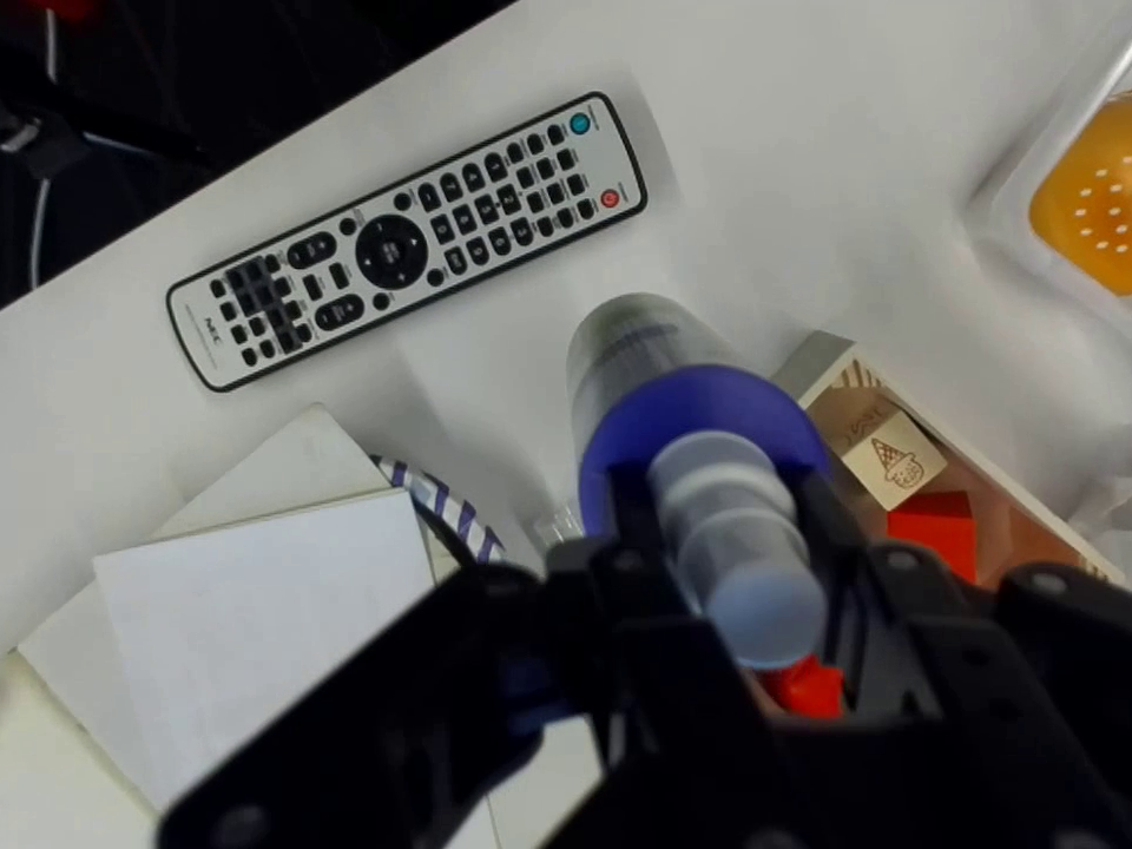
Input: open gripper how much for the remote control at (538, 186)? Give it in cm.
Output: 5 cm
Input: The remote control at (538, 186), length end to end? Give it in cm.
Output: 20 cm
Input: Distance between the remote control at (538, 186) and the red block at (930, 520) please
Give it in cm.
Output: 21 cm
